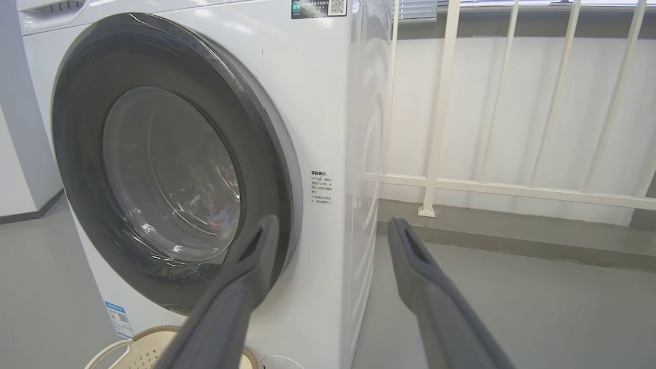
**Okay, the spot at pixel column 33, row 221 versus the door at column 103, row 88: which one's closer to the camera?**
The door at column 103, row 88.

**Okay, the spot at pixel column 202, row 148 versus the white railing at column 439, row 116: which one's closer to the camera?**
The spot at pixel column 202, row 148.

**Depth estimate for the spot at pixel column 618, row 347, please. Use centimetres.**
Around 65 centimetres.

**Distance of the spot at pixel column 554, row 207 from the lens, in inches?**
Around 45 inches.

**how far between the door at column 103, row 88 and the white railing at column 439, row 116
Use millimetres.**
Around 985 millimetres.

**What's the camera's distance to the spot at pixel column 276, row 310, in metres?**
Around 0.47 metres.

